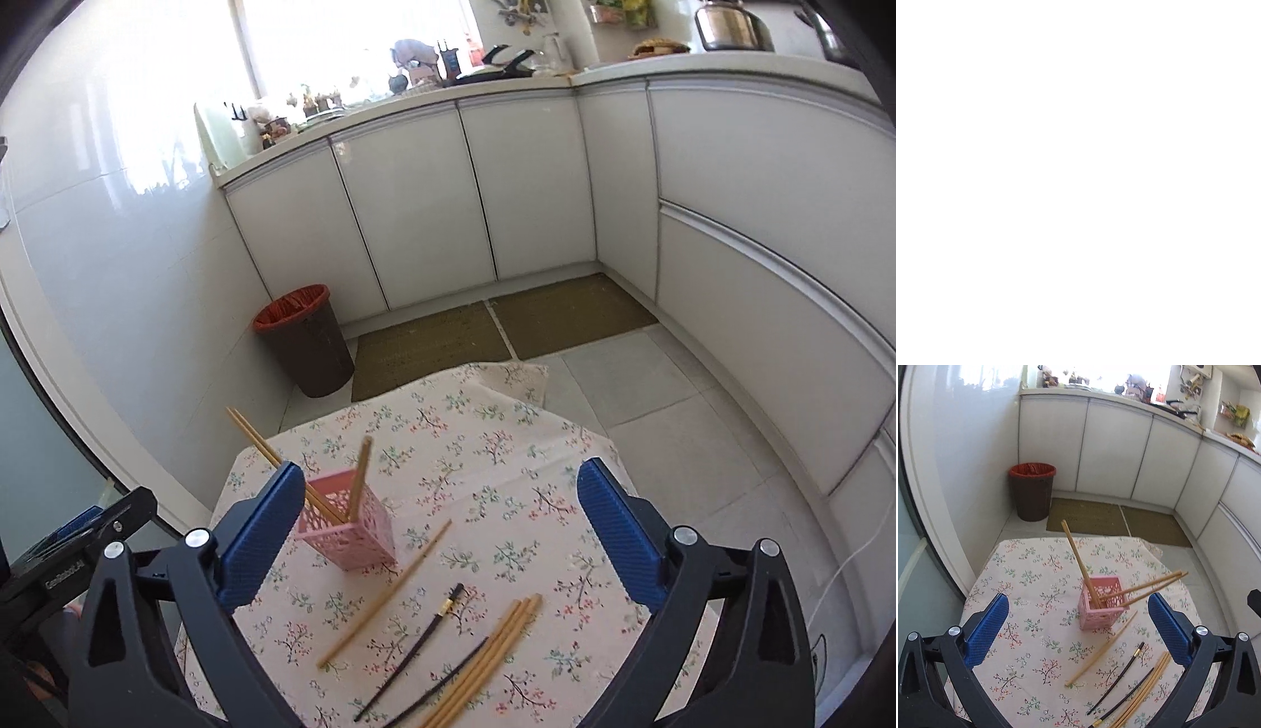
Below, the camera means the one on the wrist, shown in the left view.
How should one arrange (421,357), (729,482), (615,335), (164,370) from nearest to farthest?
1. (729,482)
2. (164,370)
3. (615,335)
4. (421,357)

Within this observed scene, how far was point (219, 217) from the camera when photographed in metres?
0.836

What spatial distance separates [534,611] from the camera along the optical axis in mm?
266

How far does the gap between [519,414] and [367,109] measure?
0.941 metres

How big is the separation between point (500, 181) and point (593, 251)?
45.2cm

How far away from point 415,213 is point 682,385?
926mm

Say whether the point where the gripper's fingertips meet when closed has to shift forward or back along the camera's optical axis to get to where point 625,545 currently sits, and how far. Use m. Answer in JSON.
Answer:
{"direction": "back", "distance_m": 0.055}

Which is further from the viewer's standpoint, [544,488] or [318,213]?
[318,213]

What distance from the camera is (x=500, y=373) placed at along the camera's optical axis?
589 mm

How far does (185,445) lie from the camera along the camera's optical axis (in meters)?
0.580

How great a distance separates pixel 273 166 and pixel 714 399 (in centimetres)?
141.0

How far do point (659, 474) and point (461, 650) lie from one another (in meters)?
0.541

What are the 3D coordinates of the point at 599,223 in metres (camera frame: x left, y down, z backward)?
(-0.556, -0.522, -1.062)

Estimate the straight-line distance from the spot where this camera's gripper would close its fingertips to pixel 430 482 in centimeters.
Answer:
31.4

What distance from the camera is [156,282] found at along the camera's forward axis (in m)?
0.563

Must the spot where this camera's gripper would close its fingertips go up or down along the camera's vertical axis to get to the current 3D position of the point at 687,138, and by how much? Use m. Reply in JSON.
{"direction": "up", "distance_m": 0.529}

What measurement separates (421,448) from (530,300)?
0.892 meters

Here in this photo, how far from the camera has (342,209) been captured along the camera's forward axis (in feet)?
3.198

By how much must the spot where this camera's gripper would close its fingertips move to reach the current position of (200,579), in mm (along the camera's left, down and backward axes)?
(52, 7, 80)

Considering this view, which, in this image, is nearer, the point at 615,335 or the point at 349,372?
the point at 615,335

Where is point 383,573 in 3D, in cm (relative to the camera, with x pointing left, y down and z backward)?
(6.6, 22.7, -33.7)

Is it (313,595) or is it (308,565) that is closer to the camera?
(313,595)

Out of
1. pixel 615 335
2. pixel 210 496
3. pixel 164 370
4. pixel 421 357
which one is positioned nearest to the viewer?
pixel 164 370

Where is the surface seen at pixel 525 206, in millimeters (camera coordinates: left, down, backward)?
(-278, -542, -1032)

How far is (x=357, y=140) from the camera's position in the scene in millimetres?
847

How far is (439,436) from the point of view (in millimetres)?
475

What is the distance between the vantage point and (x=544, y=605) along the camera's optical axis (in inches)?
10.57
